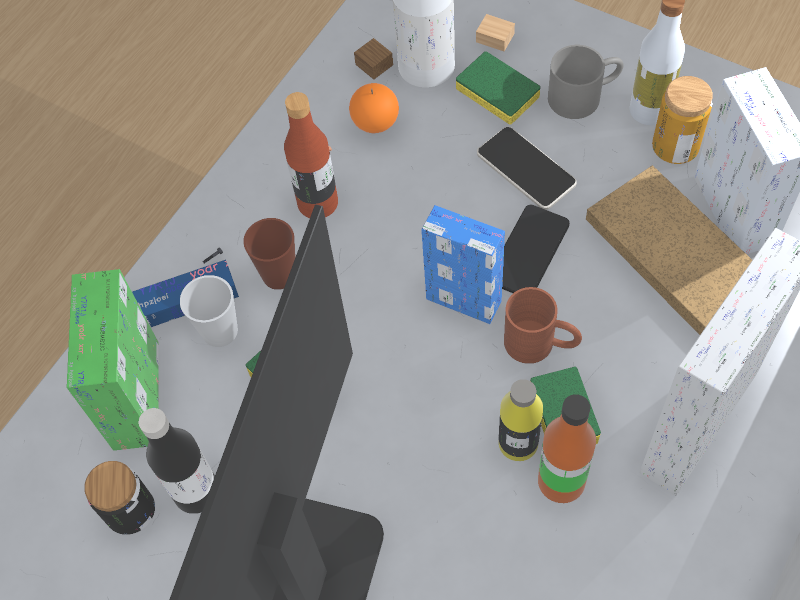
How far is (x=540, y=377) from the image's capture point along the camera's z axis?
1.474 meters

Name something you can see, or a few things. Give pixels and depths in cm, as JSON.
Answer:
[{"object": "bottle", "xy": [308, 159], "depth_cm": 152.9}]

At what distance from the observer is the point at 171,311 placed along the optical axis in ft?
5.138

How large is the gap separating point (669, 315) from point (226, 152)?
0.692 metres

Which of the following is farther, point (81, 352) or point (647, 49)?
point (647, 49)

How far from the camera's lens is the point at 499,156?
167.9cm

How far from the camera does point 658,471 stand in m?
1.401

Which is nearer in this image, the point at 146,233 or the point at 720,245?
the point at 720,245

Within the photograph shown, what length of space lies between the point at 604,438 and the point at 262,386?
58.2cm

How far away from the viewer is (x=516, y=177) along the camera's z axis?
65.33 inches

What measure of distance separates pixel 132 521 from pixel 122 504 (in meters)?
0.053

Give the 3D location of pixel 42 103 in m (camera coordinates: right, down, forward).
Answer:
(-0.847, -0.465, 2.714)

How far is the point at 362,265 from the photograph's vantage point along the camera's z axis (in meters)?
1.612

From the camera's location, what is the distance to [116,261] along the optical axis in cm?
249.0

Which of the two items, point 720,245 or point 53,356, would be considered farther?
point 53,356

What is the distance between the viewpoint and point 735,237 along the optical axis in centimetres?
156.7

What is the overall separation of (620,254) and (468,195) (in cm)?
23.4

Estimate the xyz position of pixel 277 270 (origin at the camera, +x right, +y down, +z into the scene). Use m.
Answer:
(-0.165, -0.040, 1.543)
